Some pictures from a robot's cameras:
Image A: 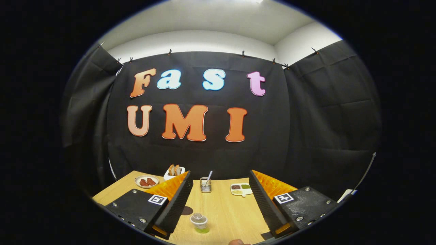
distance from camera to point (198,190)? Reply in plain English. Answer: 0.633 m.
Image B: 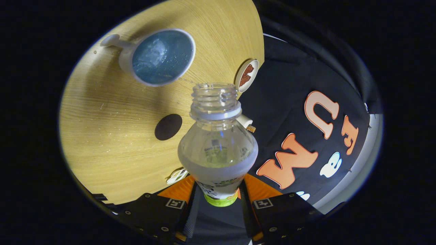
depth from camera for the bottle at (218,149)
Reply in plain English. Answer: It's 0.073 m away.
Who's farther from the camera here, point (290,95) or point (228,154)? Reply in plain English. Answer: I think point (290,95).
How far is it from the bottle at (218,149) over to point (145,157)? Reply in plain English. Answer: Roughly 0.357 m in a straight line.
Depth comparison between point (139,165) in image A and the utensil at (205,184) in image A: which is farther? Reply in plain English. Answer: Point (139,165) in image A, by depth.
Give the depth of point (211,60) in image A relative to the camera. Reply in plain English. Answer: About 0.834 m.
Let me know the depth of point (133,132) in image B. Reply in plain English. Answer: It's roughly 0.219 m from the lens.
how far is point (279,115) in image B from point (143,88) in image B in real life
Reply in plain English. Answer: Looks like 0.658 m.
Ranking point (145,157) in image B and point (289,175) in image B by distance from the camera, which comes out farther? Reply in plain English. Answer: Point (289,175) in image B.
